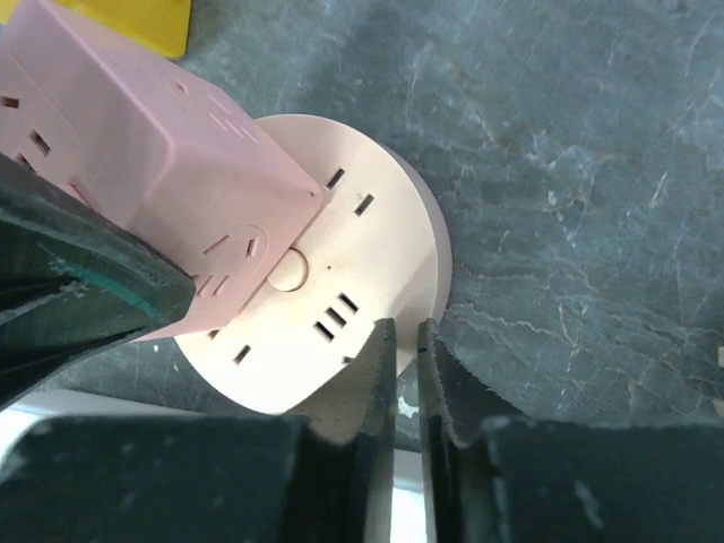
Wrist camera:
For alignment with the socket at column 137, row 136, what lateral step should the arm take?
53 mm left
Distance of the socket at column 137, row 136 from the lens?
97 mm
